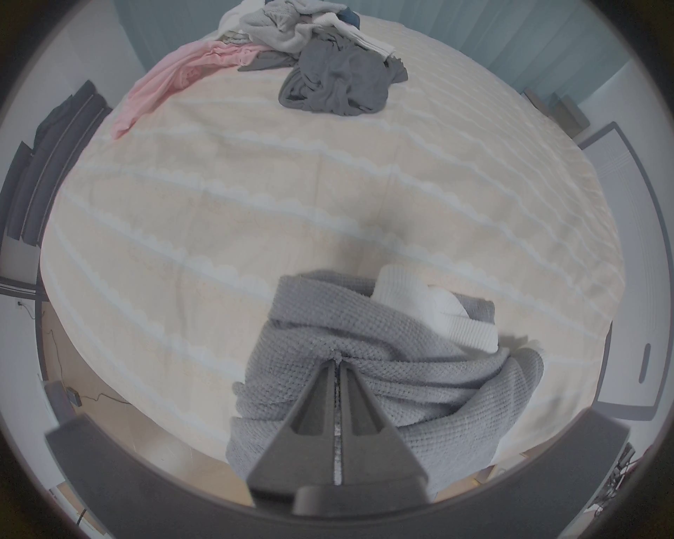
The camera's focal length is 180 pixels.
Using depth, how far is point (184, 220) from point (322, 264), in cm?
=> Around 15.1cm
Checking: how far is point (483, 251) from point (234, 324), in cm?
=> Around 27.7cm
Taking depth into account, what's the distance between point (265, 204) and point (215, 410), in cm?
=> Around 20.7cm
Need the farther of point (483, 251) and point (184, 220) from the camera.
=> Point (483, 251)
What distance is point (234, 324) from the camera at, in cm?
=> Around 14.2cm
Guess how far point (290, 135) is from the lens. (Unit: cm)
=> Around 17.8cm
